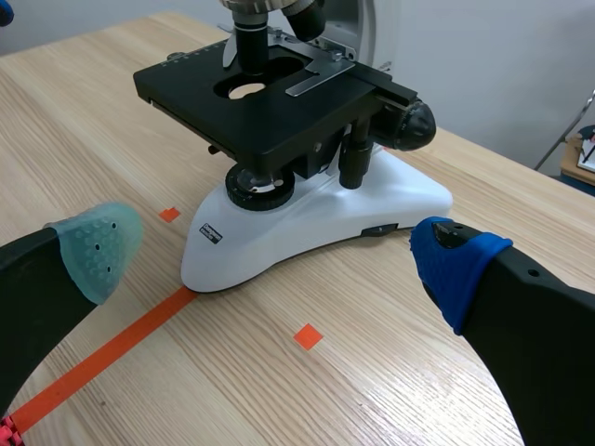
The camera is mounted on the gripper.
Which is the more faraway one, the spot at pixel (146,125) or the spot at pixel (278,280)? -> The spot at pixel (146,125).
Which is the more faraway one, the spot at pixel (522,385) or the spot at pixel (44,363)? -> The spot at pixel (44,363).
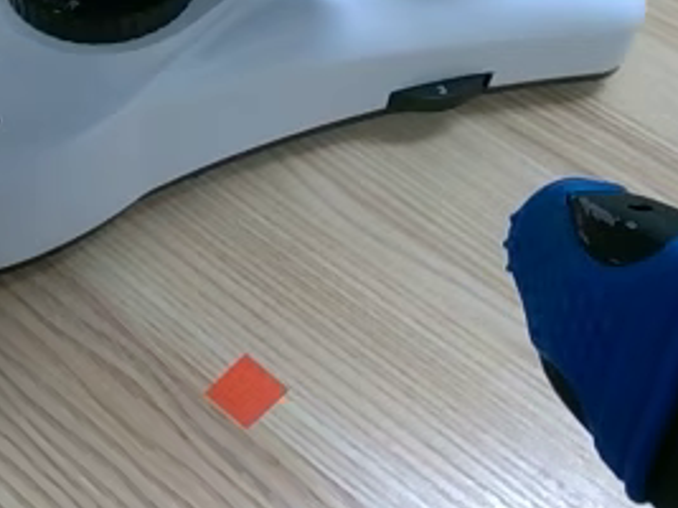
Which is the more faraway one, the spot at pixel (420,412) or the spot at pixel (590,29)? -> The spot at pixel (590,29).
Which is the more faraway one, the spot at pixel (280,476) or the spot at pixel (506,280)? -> The spot at pixel (506,280).
